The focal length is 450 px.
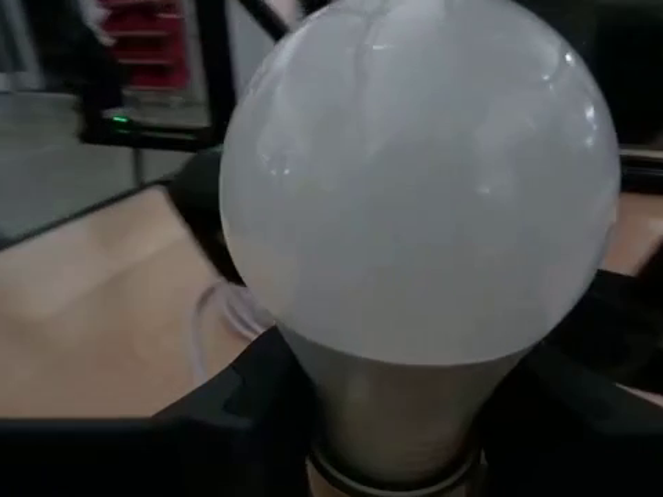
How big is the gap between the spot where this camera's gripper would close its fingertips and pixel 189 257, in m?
0.264

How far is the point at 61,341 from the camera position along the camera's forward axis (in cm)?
25.2

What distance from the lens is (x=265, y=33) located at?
54.9 cm

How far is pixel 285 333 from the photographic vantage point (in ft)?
0.218

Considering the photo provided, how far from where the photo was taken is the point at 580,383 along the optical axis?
0.068 meters

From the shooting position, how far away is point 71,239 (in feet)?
1.242

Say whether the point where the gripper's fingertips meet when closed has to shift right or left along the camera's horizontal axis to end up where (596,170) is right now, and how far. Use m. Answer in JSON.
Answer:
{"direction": "right", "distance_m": 0.021}

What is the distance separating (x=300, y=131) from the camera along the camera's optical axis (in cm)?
6.0

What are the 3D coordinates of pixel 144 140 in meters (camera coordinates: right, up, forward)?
(-0.270, 0.157, 0.656)

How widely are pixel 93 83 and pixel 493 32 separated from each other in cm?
74.4

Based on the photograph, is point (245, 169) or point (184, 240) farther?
point (184, 240)

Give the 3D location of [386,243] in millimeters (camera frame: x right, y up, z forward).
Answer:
(7, 1, 57)

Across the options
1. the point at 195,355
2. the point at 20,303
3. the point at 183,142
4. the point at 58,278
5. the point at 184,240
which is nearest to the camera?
the point at 195,355

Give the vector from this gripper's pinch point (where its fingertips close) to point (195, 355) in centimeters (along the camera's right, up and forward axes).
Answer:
(-8.4, -3.7, 12.9)

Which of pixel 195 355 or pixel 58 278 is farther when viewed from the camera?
pixel 58 278

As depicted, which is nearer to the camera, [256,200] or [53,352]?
[256,200]

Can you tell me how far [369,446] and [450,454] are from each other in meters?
0.017

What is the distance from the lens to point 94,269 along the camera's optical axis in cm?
32.9

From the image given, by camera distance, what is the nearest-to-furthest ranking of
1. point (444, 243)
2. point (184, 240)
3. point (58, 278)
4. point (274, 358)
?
point (444, 243)
point (274, 358)
point (58, 278)
point (184, 240)

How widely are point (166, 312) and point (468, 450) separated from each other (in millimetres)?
226

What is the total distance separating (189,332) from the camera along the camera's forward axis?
25.7cm

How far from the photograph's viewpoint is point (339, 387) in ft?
0.227

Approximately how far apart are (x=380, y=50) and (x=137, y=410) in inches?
7.84

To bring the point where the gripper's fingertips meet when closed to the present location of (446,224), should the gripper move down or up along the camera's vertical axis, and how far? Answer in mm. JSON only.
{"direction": "up", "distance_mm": 22}

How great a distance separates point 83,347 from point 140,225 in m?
0.177

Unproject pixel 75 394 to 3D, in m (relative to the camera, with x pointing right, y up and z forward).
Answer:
(-0.122, -0.069, 0.215)

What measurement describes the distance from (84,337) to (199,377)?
0.081 metres
